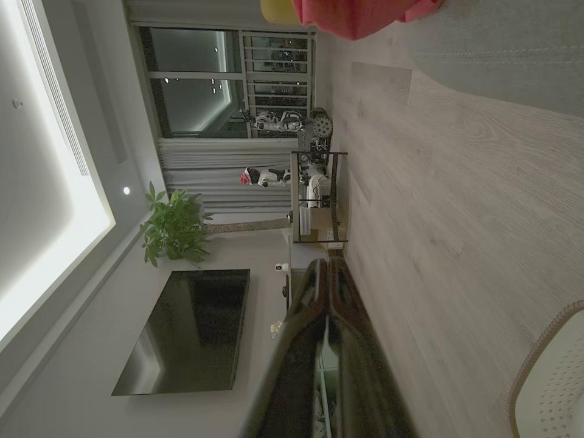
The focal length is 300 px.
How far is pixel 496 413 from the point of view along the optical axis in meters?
0.703

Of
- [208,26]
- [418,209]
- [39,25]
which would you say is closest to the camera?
[418,209]

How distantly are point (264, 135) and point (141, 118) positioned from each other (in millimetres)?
1549

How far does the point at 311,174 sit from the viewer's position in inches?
146.96

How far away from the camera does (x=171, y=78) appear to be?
4082 millimetres

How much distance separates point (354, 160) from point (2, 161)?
290.2cm

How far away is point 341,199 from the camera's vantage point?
113.25 inches

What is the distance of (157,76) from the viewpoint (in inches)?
161.10

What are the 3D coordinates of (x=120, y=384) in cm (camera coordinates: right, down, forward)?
(-119.7, 117.0, 225.9)

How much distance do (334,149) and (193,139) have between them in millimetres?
2077

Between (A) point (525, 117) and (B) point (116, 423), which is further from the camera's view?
(B) point (116, 423)

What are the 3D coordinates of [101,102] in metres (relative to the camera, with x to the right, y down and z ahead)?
(-2.216, -1.367, 3.791)

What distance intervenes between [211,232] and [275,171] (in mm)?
1071

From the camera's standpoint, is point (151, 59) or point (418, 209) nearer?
point (418, 209)

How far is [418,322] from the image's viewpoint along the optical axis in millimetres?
1167

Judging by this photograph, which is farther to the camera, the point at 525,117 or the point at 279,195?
the point at 279,195

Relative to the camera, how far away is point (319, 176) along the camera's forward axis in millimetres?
3429

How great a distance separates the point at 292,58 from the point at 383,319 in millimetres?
3364

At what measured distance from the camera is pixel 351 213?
241.0cm

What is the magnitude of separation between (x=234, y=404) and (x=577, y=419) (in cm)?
203.3

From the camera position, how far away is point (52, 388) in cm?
237.8

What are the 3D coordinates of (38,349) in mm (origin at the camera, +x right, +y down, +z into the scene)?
(-2075, 1072, 2670)

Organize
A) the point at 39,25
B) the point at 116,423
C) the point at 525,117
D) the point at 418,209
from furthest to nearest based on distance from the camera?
the point at 39,25 > the point at 116,423 > the point at 418,209 > the point at 525,117
